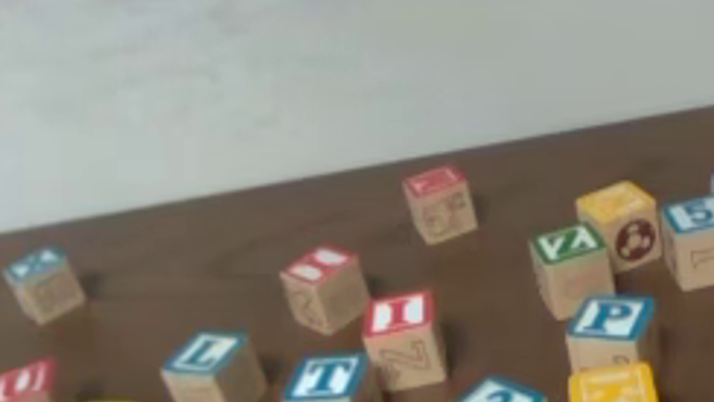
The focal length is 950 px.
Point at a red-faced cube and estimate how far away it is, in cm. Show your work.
Pixel: (403, 339)
Edges: (394, 299), (411, 385)
Size in pixels = √((411 − 394)² + (385 − 299)²) = 88 px
Physical size ≈ 3.8 cm
Depth = focal length × physical size ÷ size in pixels = 950 × 3.8 ÷ 88 = 41.0 cm
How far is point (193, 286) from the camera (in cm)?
54.2
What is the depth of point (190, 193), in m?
0.658
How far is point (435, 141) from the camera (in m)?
0.628
